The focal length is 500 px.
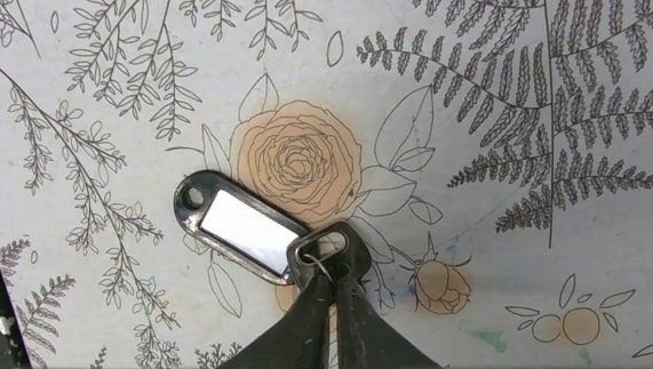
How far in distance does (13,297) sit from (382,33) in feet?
0.52

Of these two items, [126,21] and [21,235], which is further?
[21,235]

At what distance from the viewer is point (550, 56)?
0.13 meters

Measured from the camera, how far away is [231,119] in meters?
0.15

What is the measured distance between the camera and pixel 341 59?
0.14m

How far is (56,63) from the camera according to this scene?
0.15 m

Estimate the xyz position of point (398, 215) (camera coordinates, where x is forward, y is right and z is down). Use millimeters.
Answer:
(147, 21, 9)

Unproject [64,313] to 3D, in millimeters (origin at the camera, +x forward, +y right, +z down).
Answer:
(176, -95, 47)

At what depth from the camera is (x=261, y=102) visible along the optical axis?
0.479ft

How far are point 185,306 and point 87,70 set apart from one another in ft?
0.27

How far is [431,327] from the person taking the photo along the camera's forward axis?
6.06 inches

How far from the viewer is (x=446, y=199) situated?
0.14 m

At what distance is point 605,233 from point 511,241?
0.03m

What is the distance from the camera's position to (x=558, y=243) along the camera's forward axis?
0.14 m

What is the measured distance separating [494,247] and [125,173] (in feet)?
0.38

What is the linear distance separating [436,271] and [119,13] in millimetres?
120

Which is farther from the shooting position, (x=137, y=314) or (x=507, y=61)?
(x=137, y=314)

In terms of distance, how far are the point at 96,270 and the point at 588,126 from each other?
0.526 feet

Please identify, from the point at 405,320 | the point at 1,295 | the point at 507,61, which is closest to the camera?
the point at 507,61

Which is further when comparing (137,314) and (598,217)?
(137,314)

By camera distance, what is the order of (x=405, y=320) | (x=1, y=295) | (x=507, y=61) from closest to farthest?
1. (x=507, y=61)
2. (x=405, y=320)
3. (x=1, y=295)

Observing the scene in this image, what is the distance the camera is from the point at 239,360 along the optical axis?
84mm

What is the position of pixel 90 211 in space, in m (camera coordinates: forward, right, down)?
(0.164, -0.078, 0.009)
